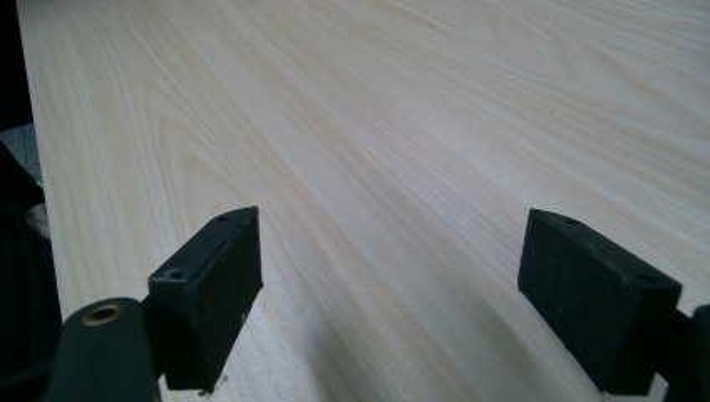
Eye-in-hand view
real distance the point at (225,61) to the point at (315,201): 13 cm
camera-to-point at (315,201) distance: 15 cm
larger camera distance the point at (622,355) or the point at (478,30): The point at (478,30)
depth to the point at (153,377): 5 cm
the point at (655,161) or the point at (225,61) in front: The point at (655,161)
line length the point at (655,161) to the point at (478,30): 11 cm
the point at (161,335) camera distance: 6 cm
the point at (622,355) to the point at (161,335) dist: 8 cm
